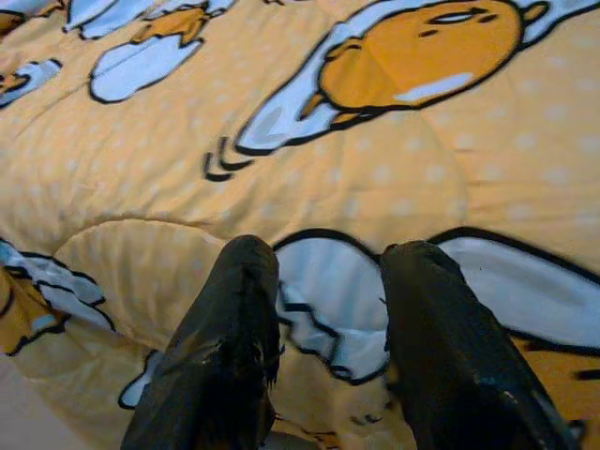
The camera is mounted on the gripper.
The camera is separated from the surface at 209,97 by 324 mm.
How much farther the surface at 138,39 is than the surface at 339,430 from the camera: 125 mm.
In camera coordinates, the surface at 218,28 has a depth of 400 mm.
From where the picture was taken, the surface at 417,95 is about 245 mm away.
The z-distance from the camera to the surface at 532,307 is 189 mm.
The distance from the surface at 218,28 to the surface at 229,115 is 158 mm.
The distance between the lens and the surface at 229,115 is 302 mm.
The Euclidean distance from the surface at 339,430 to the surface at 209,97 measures 304 mm.
